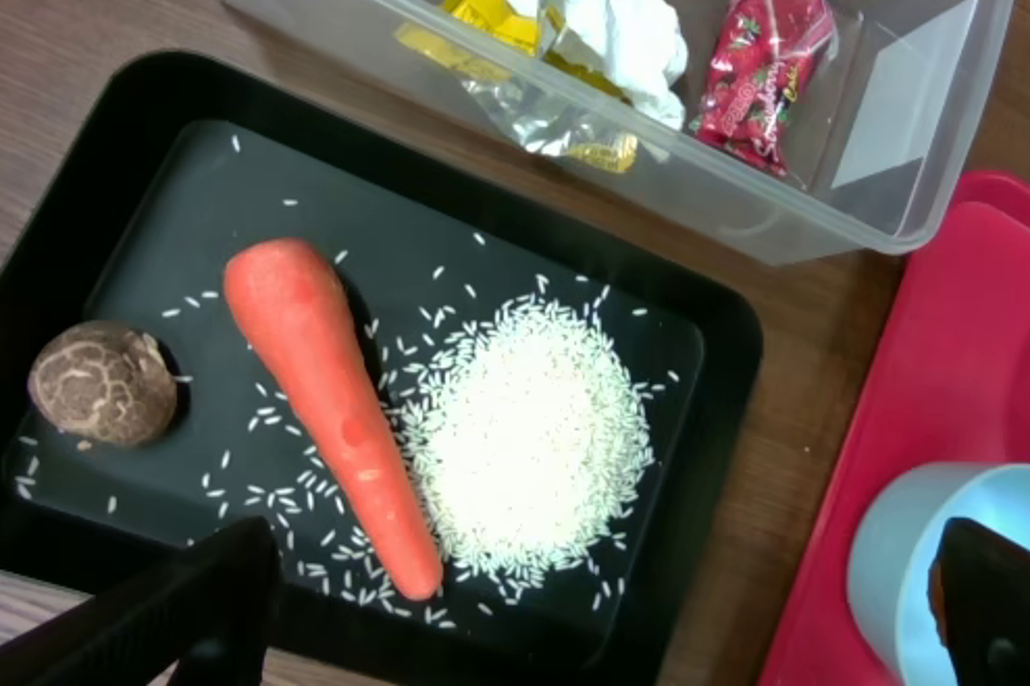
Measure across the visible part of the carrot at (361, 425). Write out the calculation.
Real span ≈ 13.2 cm
Edges: (255, 246), (433, 544)
Apparent span = √((433 − 255)² + (544 − 246)²) = 347 px
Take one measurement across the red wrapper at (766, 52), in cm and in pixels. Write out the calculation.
Real span ≈ 4.8 cm
Edges: (721, 37), (811, 68)
Apparent span = √((811 − 721)² + (68 − 37)²) = 95 px
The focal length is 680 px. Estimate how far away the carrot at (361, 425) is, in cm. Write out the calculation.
Distance from the camera = focal length × real span / apparent span = 680 × 13.2 / 347 = 25.9 cm
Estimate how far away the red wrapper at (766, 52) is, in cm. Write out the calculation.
Distance from the camera = focal length × real span / apparent span = 680 × 4.8 / 95 = 34.4 cm
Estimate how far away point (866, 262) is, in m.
0.356
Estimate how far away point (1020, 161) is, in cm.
39.0
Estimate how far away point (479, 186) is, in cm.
27.9
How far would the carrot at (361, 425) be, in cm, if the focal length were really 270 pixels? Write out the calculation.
Distance from the camera = focal length × real span / apparent span = 270 × 13.2 / 347 = 10.3 cm
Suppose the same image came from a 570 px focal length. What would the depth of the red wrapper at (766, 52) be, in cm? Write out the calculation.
Distance from the camera = focal length × real span / apparent span = 570 × 4.8 / 95 = 28.8 cm
